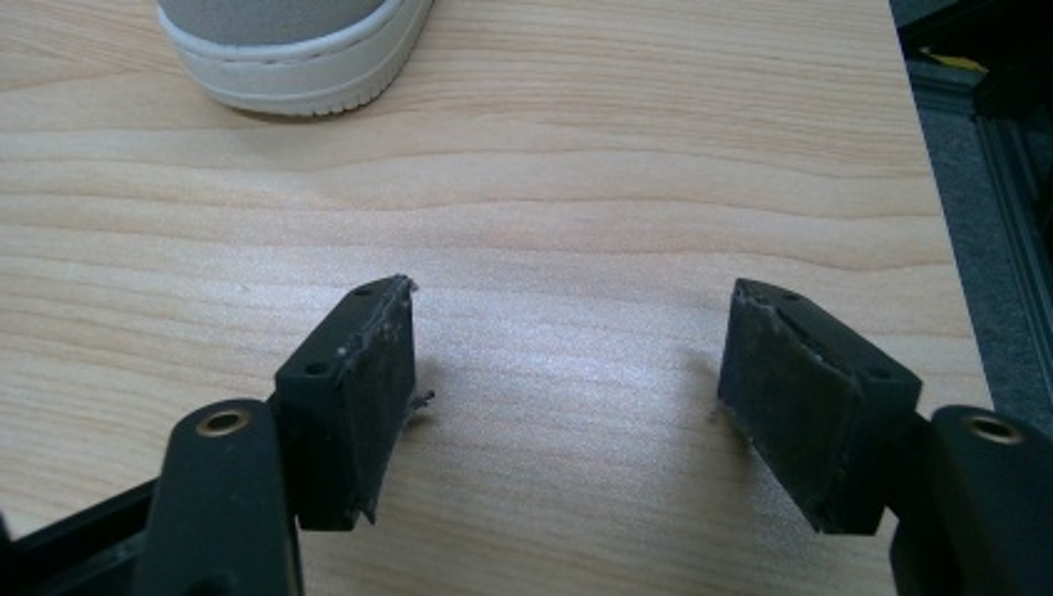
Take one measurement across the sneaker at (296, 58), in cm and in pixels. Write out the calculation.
Real span ~ 5.2 cm
Opposite edges: (182, 58), (406, 58)
Span in the image = 406 - 182 = 224 px
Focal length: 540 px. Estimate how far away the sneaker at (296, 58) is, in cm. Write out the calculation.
Distance = focal length * real span / span in the image = 540 * 5.2 / 224 = 12.5 cm
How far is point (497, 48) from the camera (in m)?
0.16
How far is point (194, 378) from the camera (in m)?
0.11
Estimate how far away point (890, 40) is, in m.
0.16
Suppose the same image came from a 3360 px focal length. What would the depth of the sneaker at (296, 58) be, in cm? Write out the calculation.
Distance = focal length * real span / span in the image = 3360 * 5.2 / 224 = 78.0 cm
